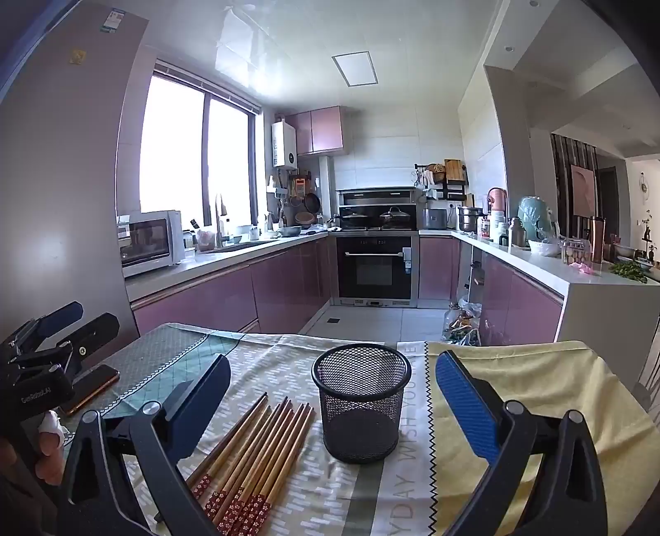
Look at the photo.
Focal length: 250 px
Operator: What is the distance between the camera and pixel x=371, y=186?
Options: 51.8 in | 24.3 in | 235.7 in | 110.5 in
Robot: 110.5 in
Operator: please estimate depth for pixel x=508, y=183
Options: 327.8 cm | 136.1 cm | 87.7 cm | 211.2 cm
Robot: 136.1 cm
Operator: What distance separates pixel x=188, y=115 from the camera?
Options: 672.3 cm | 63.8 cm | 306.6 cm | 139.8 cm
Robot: 139.8 cm
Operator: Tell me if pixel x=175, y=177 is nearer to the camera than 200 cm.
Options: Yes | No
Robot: Yes
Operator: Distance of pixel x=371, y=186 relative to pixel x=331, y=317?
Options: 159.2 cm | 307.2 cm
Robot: 159.2 cm
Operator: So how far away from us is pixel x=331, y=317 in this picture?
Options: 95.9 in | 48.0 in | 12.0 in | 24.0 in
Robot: 95.9 in
